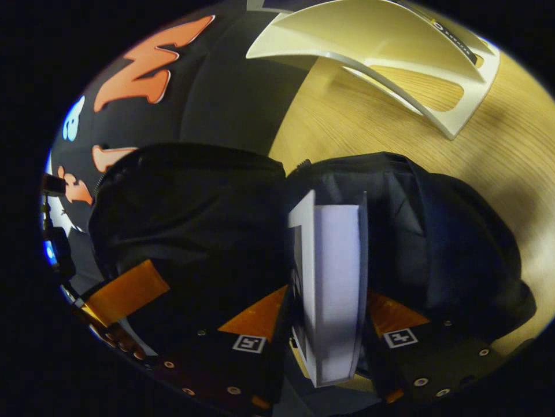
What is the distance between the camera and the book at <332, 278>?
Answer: Around 7.9 cm.
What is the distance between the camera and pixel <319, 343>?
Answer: Around 7.2 cm.
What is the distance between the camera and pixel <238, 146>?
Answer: Around 56.8 cm.
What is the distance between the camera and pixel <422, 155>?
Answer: Around 13.5 cm.
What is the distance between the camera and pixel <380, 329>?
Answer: Around 5.9 cm.
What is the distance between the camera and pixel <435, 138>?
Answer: Around 11.6 cm.
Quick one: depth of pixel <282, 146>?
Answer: Around 50.1 cm.
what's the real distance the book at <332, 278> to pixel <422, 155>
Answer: Around 16.3 cm.
